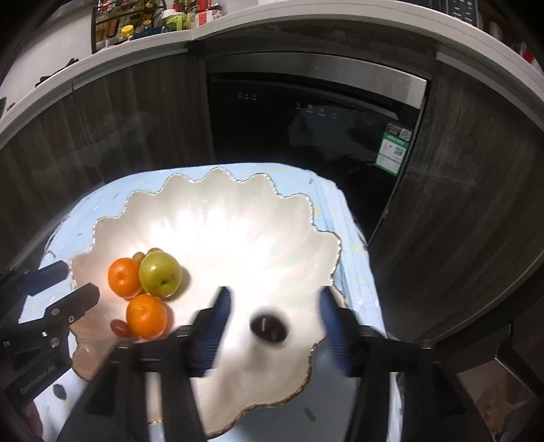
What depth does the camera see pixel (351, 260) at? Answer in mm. The depth is 232 mm.
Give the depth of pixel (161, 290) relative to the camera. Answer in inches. Estimated at 7.0 in.
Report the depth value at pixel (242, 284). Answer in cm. Looks like 21.5 cm.
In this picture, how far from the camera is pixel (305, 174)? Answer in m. That's 0.339 m.
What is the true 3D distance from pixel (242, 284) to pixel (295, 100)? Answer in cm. Estimated: 35.2 cm.
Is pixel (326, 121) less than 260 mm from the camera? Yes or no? No.
